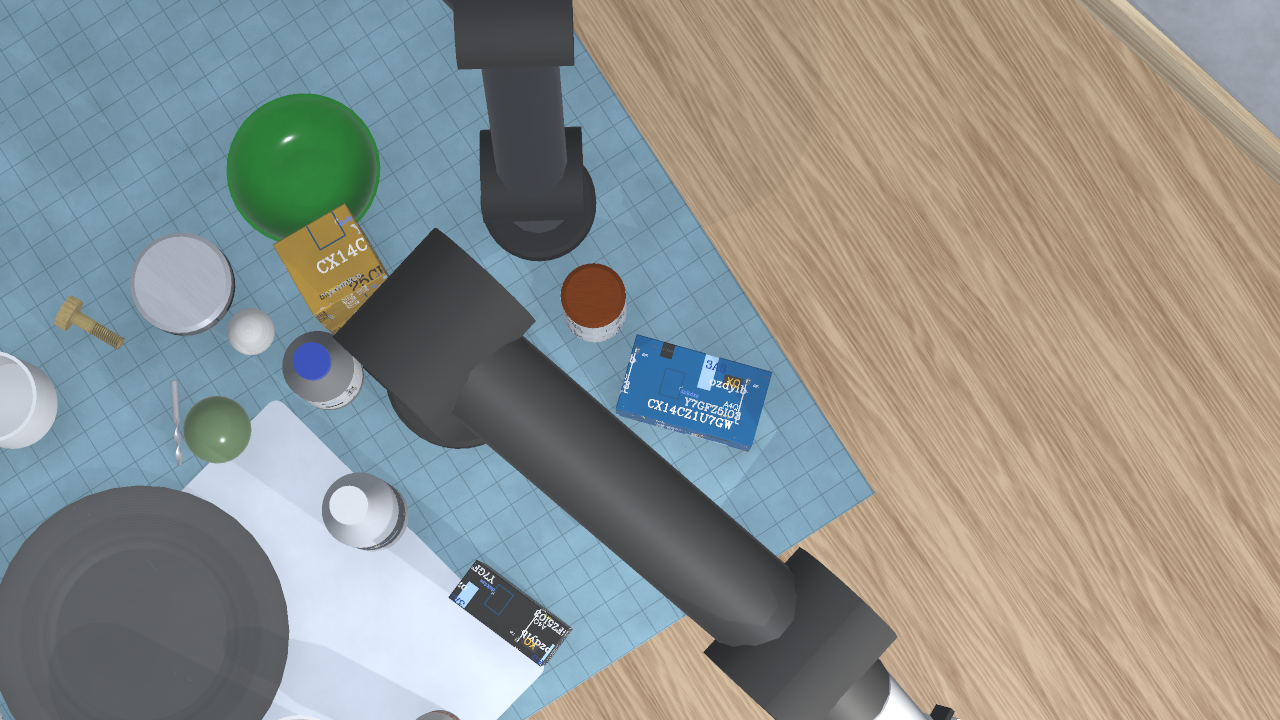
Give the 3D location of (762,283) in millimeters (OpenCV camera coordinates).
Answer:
(130, -81, 3353)

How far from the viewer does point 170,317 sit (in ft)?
8.681

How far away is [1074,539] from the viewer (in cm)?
333.1

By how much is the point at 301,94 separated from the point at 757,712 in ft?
3.223

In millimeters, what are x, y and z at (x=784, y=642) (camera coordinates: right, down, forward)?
(100, 195, 2178)

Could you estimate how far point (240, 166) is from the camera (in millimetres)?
2662

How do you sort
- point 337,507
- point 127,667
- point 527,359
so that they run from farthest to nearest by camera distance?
point 127,667 > point 337,507 > point 527,359

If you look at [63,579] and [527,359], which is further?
[63,579]

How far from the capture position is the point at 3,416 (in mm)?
2669

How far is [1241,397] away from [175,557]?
4.081ft

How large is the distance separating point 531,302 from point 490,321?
1.952ft

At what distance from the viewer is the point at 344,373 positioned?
2559 mm

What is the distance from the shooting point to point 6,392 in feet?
8.764

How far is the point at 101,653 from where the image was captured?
265.1 centimetres

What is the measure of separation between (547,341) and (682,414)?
15.5 cm

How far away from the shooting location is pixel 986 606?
3.324 m

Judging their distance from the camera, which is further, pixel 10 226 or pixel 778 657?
pixel 10 226
